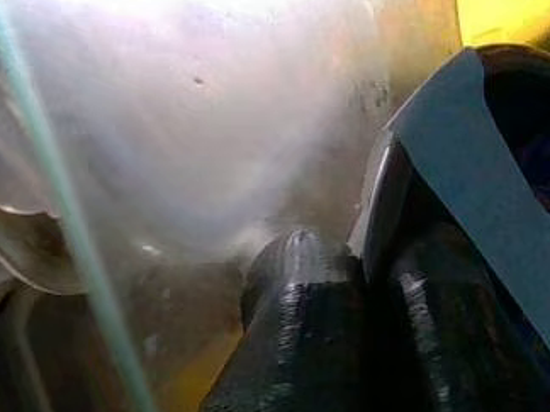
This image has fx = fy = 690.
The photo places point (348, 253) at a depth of 8.6cm.
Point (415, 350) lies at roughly 6.8cm from the camera.
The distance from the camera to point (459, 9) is 26.8cm.
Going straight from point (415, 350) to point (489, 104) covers 7.2cm.
